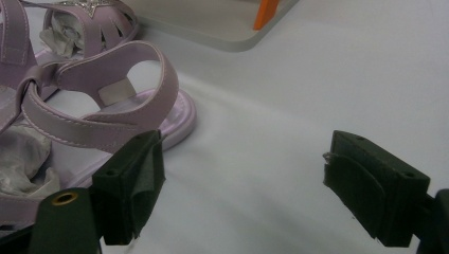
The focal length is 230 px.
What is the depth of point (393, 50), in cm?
22.5
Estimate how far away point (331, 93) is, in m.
0.190
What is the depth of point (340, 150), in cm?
8.9
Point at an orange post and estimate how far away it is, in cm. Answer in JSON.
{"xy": [263, 13], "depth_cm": 22.9}
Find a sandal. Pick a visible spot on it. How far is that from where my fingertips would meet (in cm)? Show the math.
Where the fingertips would meet: pixel (242, 140), depth: about 11.2 cm
Sandal: pixel (135, 113), depth: about 11.7 cm
Forward = object depth - fingertip depth = 11.7 - 11.2 = 0.5 cm
Right of the fingertips: about -5.4 cm
Down from the fingertips: about -1.3 cm
Straight-line distance = sqrt(forward^2 + right^2 + down^2) = sqrt(0.5^2 + (-5.4)^2 + (-1.3)^2) = 5.6 cm
